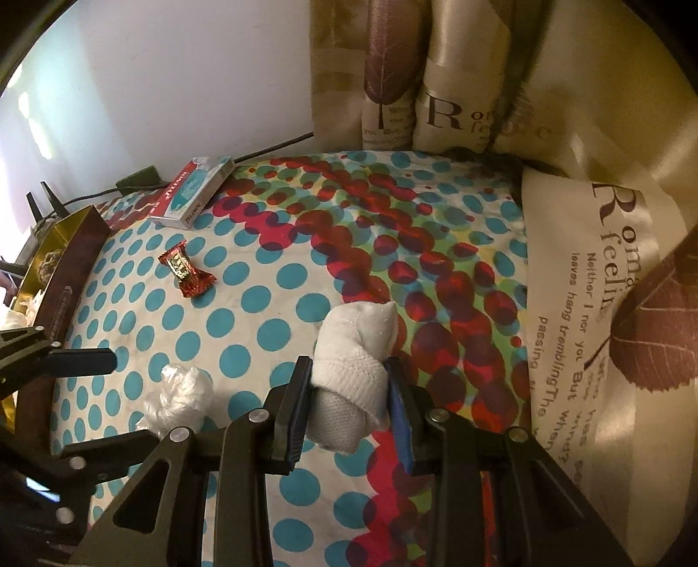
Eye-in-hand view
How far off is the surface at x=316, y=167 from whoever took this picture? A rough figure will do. 0.28 m.
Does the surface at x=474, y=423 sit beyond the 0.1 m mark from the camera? Yes.
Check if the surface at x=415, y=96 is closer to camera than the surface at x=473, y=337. No.
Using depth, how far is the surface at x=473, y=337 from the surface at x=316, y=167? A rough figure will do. 0.24 m.
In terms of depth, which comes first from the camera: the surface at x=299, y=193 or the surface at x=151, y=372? The surface at x=151, y=372.
